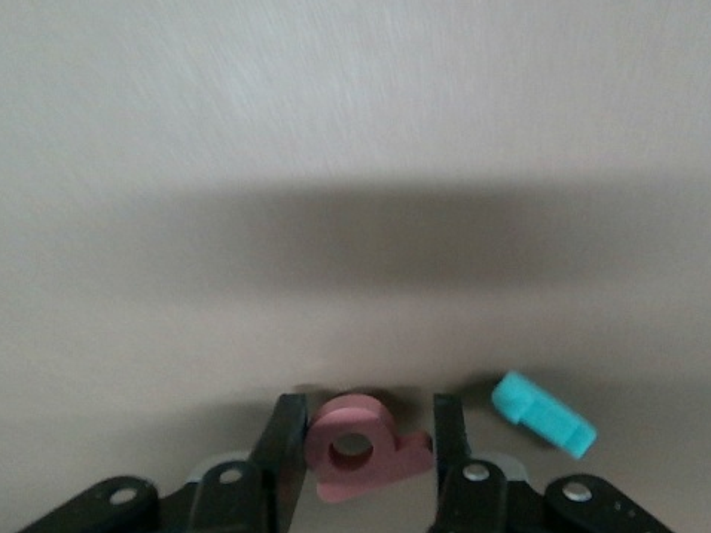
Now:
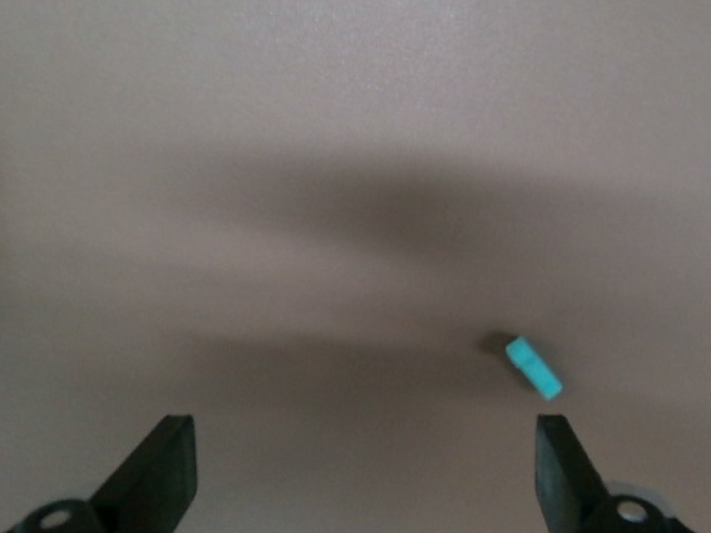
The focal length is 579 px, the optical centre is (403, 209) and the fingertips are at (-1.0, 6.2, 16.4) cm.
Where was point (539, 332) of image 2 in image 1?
[552, 369]
